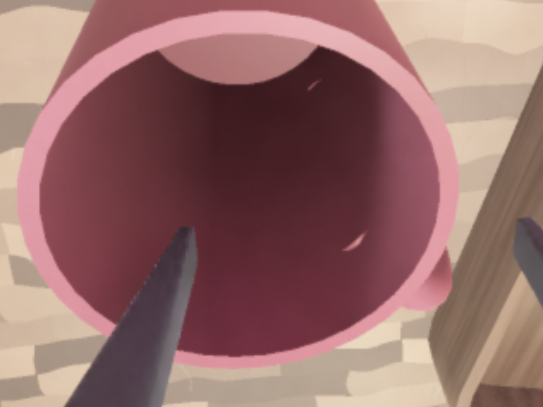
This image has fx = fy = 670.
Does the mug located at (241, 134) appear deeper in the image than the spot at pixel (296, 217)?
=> yes
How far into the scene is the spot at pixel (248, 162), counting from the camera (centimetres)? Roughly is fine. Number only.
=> 17
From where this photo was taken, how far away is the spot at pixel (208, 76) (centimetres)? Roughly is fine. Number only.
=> 21
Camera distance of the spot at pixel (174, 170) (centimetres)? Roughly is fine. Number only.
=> 16
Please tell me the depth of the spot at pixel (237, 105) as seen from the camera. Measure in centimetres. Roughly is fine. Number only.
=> 20
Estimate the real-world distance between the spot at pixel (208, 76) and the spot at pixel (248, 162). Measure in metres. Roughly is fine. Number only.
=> 0.05
